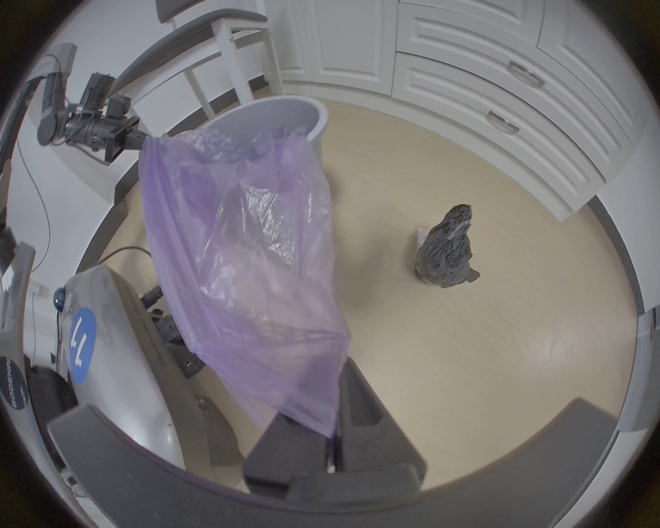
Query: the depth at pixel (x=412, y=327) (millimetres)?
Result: About 301 millimetres
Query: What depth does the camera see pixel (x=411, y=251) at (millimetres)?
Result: About 357 millimetres
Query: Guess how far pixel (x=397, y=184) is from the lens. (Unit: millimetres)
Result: About 429 millimetres
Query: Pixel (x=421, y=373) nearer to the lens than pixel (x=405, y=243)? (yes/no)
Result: Yes
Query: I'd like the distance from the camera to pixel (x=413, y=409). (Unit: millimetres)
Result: About 245 millimetres
